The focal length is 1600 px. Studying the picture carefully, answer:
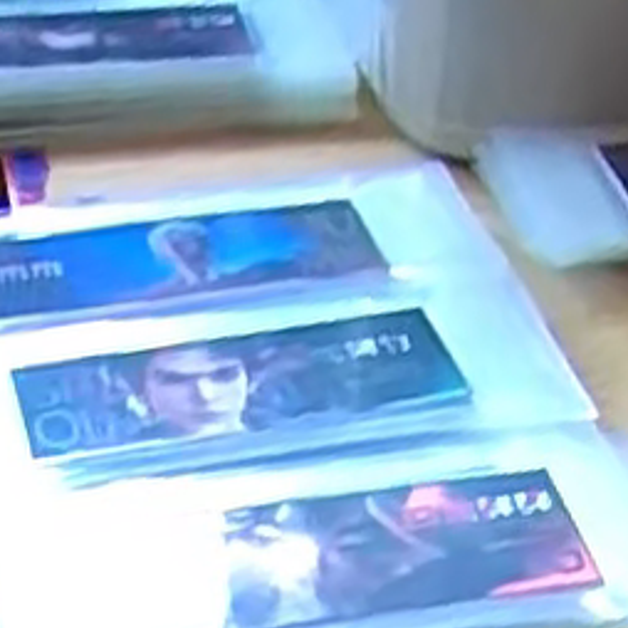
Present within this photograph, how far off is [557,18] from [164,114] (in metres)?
0.175

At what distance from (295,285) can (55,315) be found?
80 mm

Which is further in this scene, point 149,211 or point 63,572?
point 149,211

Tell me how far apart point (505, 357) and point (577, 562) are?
0.096 m

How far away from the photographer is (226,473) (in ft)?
1.534

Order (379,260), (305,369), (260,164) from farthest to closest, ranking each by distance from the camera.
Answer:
(260,164)
(379,260)
(305,369)

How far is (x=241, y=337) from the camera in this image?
51.3 cm

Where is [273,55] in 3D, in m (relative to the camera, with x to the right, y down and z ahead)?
(-0.017, -0.103, 0.657)

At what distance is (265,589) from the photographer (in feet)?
1.403

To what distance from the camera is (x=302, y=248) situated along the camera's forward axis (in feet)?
1.795

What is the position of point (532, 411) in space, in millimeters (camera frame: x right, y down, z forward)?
(67, 30, 493)

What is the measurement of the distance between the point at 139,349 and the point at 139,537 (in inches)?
3.28

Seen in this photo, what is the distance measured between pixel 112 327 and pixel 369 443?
0.326 ft

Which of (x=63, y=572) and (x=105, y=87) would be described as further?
(x=105, y=87)

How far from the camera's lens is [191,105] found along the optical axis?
25.88 inches

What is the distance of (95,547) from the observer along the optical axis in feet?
1.472

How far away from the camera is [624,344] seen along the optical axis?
562 mm

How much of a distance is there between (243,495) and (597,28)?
21.7 cm

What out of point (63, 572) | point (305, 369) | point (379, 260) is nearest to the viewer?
point (63, 572)

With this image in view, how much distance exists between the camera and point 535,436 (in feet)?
1.586

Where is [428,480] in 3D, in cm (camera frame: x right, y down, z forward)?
(3.4, 4.9, 46.9)

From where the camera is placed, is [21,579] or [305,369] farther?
[305,369]

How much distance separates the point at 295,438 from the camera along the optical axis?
1.562ft
